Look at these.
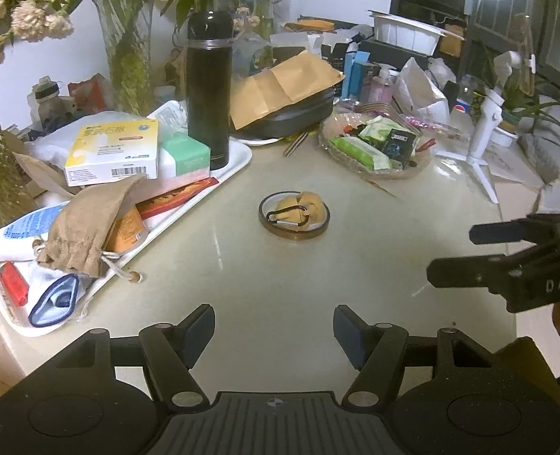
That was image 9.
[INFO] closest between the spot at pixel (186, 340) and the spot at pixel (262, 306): spot at pixel (186, 340)
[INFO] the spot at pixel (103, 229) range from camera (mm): 239
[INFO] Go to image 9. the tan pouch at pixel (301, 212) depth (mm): 309
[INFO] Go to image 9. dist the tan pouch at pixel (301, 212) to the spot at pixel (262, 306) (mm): 104
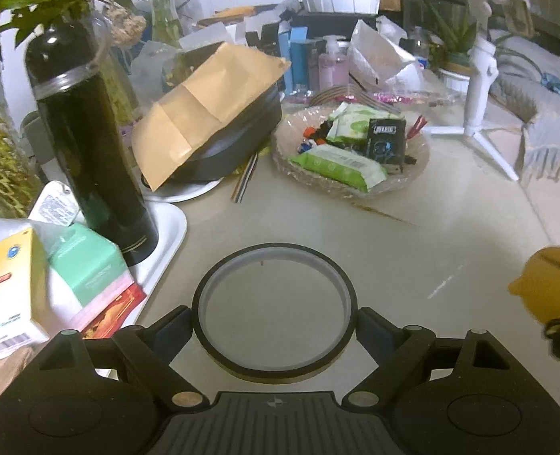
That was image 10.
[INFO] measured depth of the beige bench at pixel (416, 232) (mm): 291
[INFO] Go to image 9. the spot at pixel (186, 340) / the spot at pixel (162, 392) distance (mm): 43
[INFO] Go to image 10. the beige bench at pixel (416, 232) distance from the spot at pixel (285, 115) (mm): 320
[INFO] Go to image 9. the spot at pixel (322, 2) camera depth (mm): 1152
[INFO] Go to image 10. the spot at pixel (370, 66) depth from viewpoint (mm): 531
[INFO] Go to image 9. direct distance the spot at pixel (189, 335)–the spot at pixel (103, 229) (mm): 188
